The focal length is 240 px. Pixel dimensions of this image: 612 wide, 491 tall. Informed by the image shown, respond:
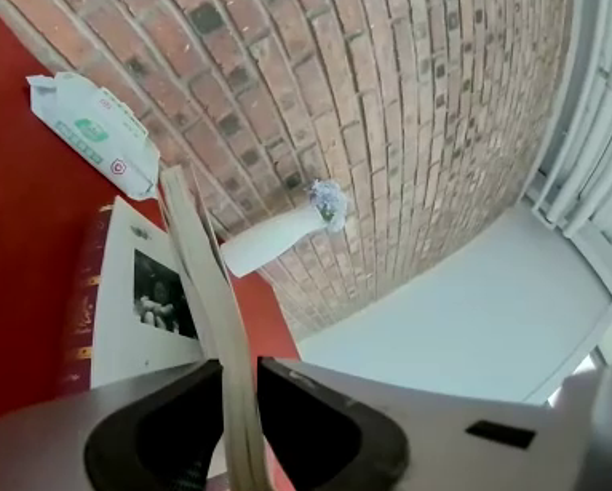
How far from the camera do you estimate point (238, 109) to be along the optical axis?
1.249 feet

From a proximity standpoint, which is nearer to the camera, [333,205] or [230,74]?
[230,74]

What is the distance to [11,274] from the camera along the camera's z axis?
7.5cm

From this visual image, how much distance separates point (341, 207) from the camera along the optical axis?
0.528 metres

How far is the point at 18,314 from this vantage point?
0.072 metres

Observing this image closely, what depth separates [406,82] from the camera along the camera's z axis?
0.503 metres

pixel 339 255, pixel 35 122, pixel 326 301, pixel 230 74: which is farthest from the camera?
pixel 326 301

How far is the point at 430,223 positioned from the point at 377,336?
832 mm

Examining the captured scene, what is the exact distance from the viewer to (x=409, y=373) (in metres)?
1.422

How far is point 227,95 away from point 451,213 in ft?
3.781

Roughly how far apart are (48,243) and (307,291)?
3.238 feet

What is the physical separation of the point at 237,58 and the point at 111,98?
208 mm

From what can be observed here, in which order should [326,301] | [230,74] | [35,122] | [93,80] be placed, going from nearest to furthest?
[35,122]
[93,80]
[230,74]
[326,301]

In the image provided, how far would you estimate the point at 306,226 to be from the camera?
1.767ft

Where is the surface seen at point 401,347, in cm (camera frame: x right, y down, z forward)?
(62.7, 63.5, 150.8)

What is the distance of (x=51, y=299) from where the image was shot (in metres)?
0.099

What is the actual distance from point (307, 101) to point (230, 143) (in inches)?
6.62

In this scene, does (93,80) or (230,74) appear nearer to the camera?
(93,80)

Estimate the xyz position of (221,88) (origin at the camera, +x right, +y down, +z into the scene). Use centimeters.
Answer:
(-12.5, -26.1, 33.9)

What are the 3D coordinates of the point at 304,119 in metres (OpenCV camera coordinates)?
(0.006, -0.251, 0.459)

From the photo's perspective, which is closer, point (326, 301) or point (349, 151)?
point (349, 151)

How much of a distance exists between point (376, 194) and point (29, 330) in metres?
0.802

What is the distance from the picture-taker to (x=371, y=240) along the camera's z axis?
967 millimetres
